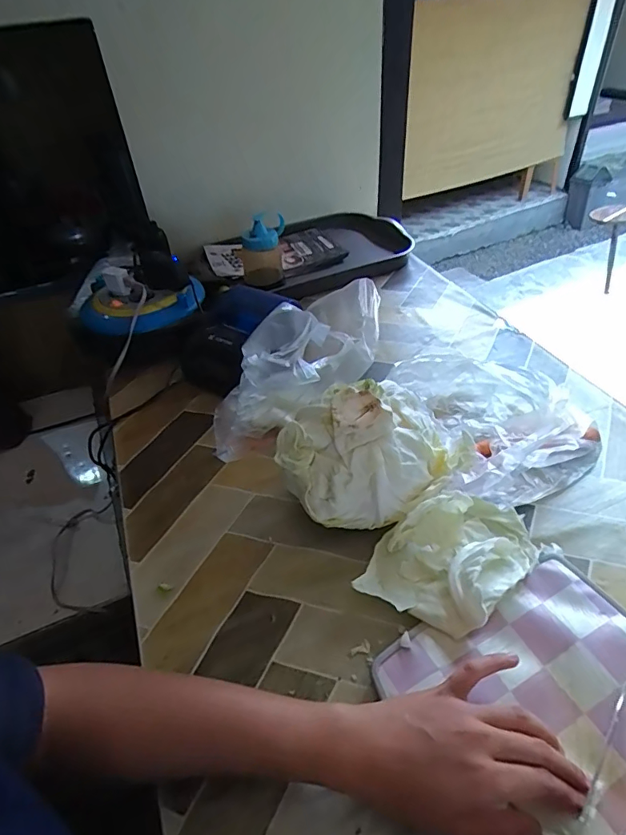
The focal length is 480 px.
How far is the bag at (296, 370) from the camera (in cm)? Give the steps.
Opposite edges: (214, 413), (379, 304)
Physical size ≈ 21.8 cm
Size in pixels = √((379 - 214)² + (413 - 304)²) = 198 px
Depth = focal length · physical size / size in pixels = 480 · 21.8 / 198 = 52.8 cm
